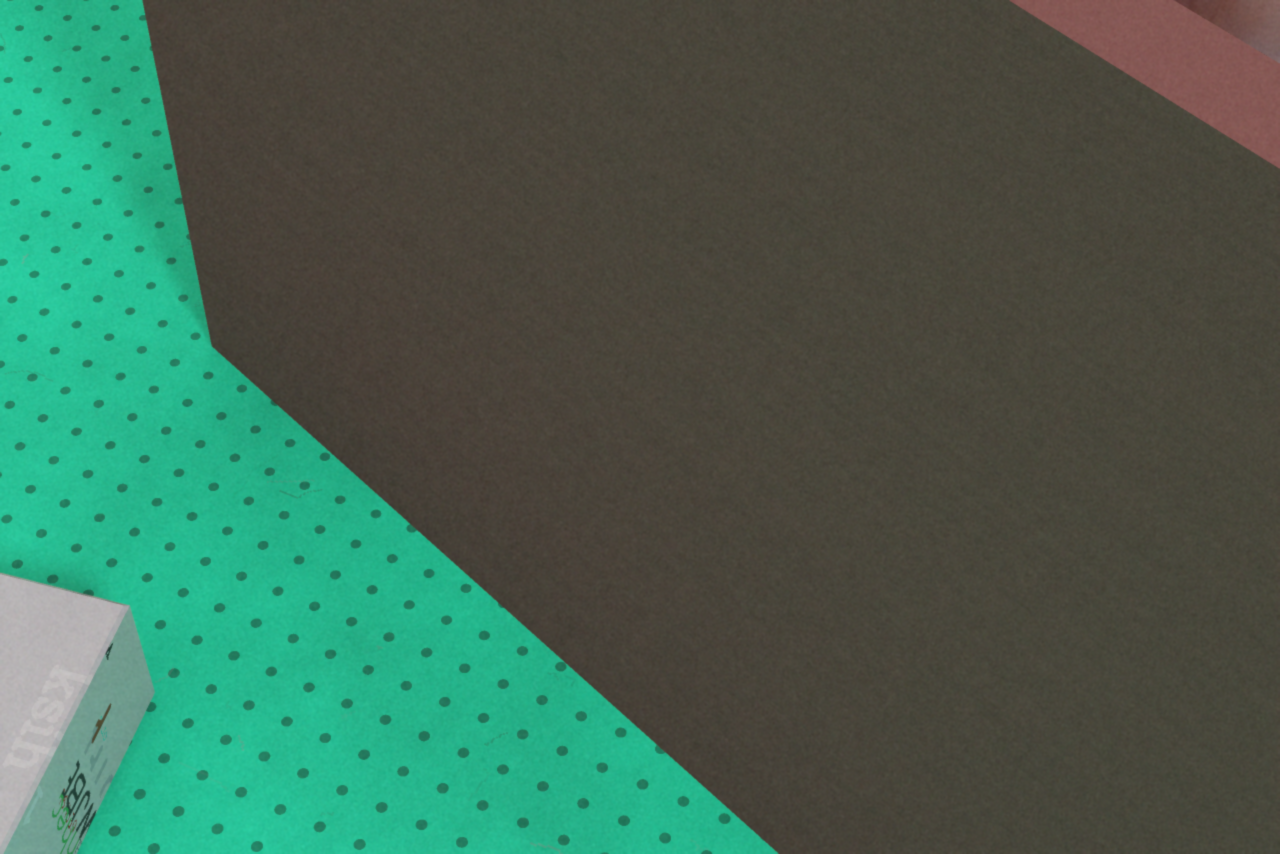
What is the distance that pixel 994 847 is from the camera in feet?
1.137

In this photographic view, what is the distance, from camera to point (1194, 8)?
0.344 meters

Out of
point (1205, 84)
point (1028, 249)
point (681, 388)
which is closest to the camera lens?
point (1205, 84)

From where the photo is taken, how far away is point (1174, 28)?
23.3 centimetres

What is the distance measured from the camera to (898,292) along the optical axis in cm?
28.1

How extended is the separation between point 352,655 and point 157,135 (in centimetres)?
16.3

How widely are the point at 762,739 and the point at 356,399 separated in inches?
4.55

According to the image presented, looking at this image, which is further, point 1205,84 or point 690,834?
point 690,834

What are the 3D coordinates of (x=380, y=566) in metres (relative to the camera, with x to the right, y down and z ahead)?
(-0.055, 0.030, 0.451)

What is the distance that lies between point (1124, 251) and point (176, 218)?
0.318 m

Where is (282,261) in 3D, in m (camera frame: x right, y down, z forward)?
(-0.072, -0.033, 0.429)

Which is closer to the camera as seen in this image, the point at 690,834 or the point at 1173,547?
the point at 1173,547

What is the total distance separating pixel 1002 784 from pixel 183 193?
0.218 metres

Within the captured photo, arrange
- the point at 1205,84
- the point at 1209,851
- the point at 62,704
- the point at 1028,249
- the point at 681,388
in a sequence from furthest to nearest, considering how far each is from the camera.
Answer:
the point at 62,704 > the point at 681,388 > the point at 1209,851 > the point at 1028,249 > the point at 1205,84

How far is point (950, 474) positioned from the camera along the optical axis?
0.295 metres

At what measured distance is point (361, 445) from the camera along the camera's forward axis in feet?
1.488

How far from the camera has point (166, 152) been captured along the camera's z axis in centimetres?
52.6

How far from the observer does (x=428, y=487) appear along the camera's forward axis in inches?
17.28

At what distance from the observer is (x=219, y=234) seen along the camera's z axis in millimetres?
446

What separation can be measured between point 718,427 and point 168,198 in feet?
0.747

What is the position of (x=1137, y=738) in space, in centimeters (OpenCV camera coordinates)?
(7.0, 4.4, 29.8)

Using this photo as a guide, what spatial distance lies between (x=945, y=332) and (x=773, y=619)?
9.4cm

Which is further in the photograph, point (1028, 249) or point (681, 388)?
point (681, 388)
